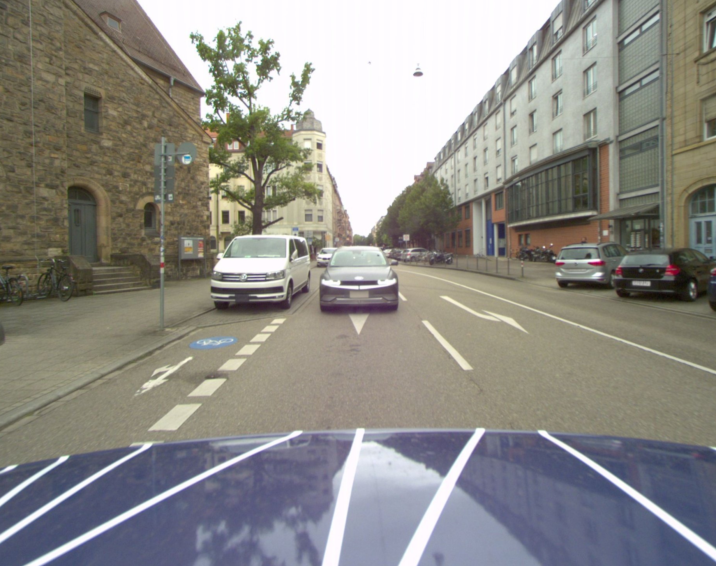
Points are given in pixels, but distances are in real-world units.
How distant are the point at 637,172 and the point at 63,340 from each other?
79.5 feet

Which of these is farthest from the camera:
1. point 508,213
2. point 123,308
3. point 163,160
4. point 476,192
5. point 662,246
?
point 476,192

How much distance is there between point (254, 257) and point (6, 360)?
223 inches

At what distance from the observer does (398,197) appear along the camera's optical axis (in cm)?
7188

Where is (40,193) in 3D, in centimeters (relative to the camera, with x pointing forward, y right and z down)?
(1041, -941, -268)

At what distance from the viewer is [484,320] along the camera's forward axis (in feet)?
26.6

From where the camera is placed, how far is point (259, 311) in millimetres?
9586

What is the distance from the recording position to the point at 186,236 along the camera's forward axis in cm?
1614

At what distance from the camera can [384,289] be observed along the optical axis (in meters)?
8.40

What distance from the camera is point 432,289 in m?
14.2

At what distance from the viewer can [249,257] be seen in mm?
10373

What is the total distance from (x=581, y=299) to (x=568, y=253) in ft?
9.27

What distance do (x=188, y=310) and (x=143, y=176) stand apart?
26.5 feet

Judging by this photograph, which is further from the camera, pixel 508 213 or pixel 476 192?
pixel 476 192

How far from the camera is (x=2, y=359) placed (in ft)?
18.3

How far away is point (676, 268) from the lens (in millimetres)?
9111

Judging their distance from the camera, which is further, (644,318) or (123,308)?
(123,308)

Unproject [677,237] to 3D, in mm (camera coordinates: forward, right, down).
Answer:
(15769, 14453, -2057)

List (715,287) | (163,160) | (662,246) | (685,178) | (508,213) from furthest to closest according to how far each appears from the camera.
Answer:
(508,213), (662,246), (685,178), (715,287), (163,160)

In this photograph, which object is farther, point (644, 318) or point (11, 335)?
point (644, 318)

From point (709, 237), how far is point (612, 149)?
6.74m

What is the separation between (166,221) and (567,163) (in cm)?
2370

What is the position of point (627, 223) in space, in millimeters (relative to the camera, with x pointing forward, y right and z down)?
(19573, 15167, -3340)
